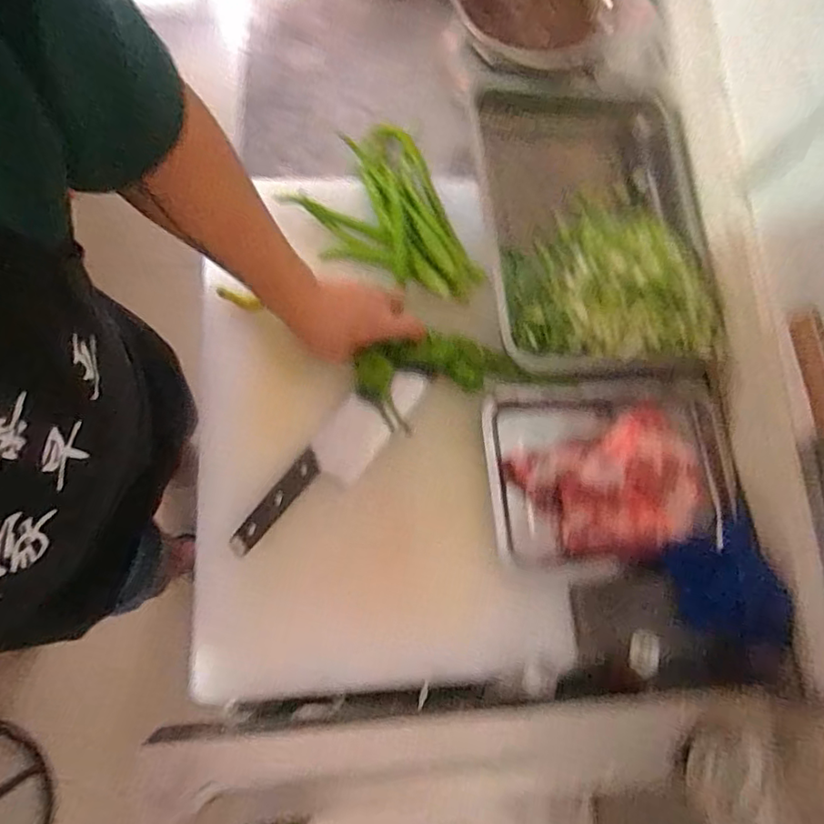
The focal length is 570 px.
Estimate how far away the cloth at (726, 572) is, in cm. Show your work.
Endpoints: (728, 519), (787, 646)
Actual size ≈ 15.4 cm
Size in the image = sqrt((787 - 728)^2 + (646 - 519)^2) = 140 px
Distance from the camera = focal length * actual size / size in the image = 570 * 15.4 / 140 = 62.7 cm
